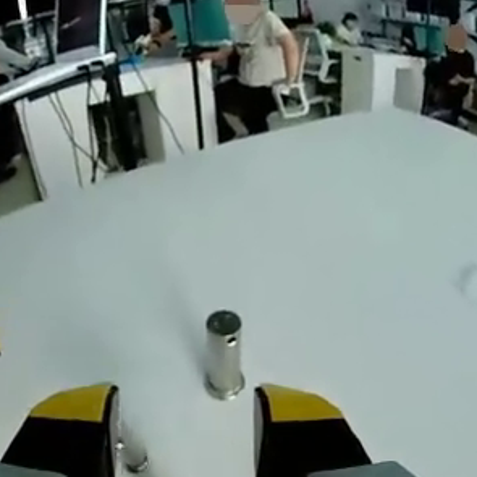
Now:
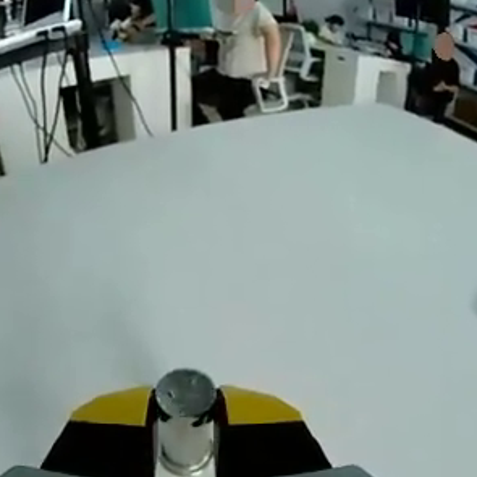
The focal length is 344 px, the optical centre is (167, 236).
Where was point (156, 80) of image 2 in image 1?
[180, 94]
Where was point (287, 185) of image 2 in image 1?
[302, 192]
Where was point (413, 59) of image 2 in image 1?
[427, 53]
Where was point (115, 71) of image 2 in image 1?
[143, 87]
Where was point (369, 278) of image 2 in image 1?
[367, 265]
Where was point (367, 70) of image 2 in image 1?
[384, 68]
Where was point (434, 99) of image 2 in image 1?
[451, 93]
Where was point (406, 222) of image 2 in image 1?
[404, 218]
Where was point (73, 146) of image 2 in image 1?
[104, 158]
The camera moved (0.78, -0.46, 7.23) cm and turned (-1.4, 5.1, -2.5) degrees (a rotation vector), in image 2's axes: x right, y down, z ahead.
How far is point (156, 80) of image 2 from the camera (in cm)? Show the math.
In image 1: (180, 94)
Lens distortion: too large to triangulate
Depth by eye ≈ 180.0 cm
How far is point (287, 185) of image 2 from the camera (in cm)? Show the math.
In image 1: (302, 192)
Lens distortion: too large to triangulate
Depth by eye ≈ 34.5 cm
